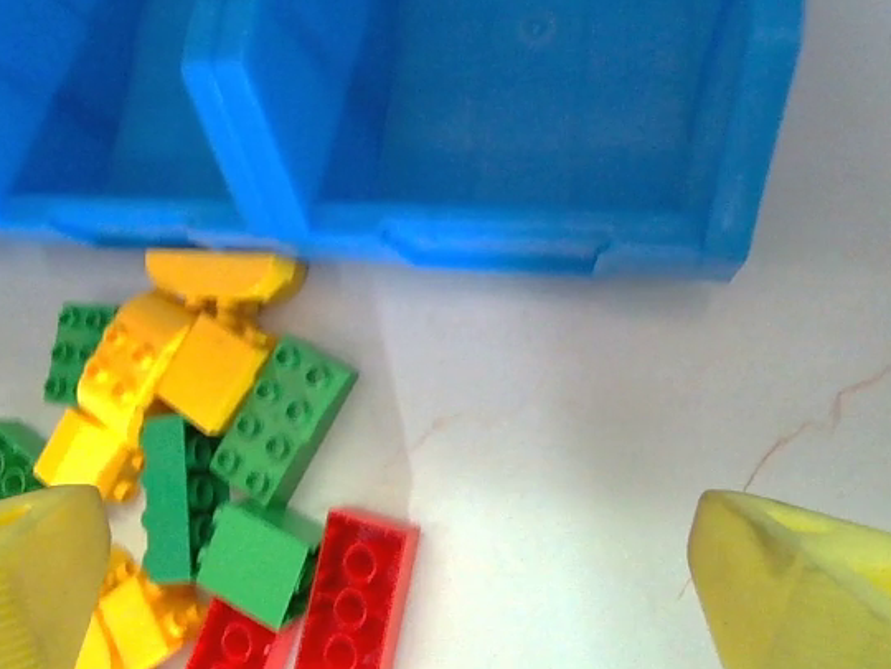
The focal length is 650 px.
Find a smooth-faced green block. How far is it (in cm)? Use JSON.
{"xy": [259, 555], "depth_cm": 23.7}
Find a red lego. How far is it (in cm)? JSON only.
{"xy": [358, 592], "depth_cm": 23.5}
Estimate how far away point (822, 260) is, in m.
0.229
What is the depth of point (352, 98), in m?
0.259
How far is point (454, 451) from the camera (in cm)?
25.5
